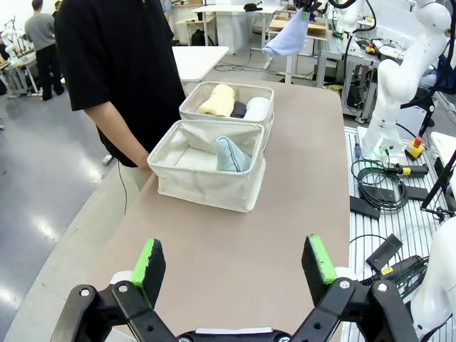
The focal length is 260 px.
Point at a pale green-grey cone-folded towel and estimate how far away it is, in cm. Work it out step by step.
Position in the image: (231, 153)
Endpoints: (233, 143), (233, 172)
Apparent span = 172 - 143 = 29 px
True span ≈ 6.7 cm
Depth = focal length · true span / apparent span = 260 · 6.7 / 29 = 60.1 cm
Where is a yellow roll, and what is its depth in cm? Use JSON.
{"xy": [217, 99], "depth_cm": 82.3}
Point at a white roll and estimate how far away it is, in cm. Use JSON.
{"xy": [256, 109], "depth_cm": 83.4}
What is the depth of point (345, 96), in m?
2.412
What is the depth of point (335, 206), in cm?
66.8
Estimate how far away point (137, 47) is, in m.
0.671
